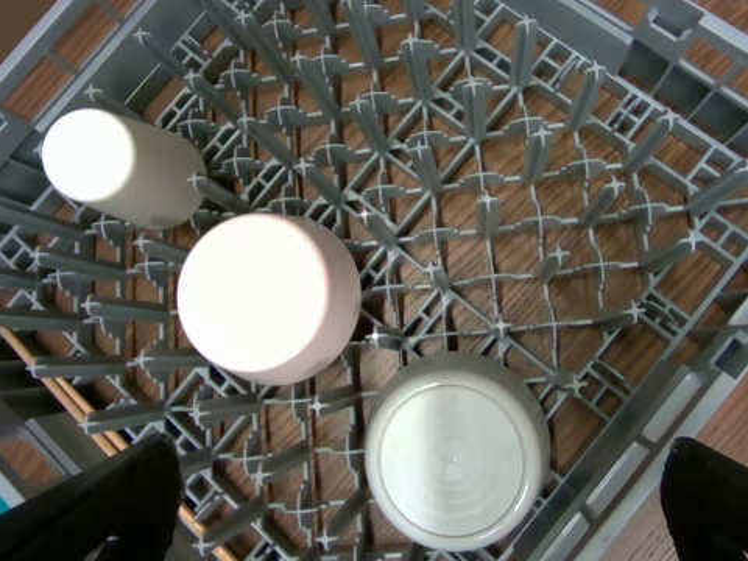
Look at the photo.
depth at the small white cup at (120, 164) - 0.303 metres
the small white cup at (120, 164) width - 0.060 metres
